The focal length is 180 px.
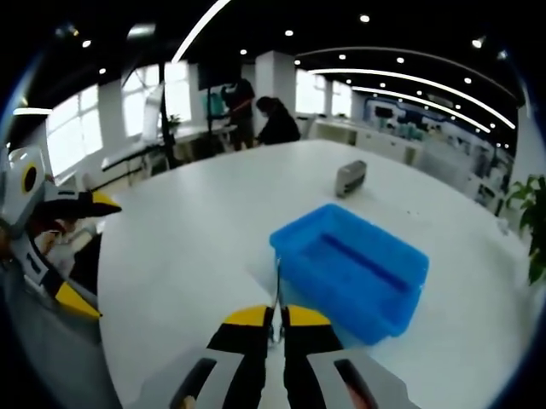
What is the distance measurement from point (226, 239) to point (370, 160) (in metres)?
0.720

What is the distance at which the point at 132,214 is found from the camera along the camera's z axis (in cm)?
33.4

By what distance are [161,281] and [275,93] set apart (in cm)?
380.9

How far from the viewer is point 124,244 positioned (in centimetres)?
24.8

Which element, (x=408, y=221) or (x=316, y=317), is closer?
(x=316, y=317)

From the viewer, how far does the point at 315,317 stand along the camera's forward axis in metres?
0.086

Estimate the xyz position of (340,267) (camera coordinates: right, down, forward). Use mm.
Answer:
(88, 69, 224)

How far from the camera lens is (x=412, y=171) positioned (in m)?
0.638

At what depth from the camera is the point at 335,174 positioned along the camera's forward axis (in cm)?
52.0

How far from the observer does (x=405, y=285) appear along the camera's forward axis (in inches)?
7.24

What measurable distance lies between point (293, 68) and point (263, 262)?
4214mm

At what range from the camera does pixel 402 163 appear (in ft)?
6.118

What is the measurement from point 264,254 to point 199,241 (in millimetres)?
109

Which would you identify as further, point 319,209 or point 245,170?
point 245,170

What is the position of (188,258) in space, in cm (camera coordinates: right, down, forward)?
(-12.6, 6.1, 23.7)

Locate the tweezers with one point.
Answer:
[278, 298]

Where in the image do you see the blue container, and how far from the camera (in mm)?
(349, 268), 222 mm

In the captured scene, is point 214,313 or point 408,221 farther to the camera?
point 408,221

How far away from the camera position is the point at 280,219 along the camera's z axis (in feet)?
1.054
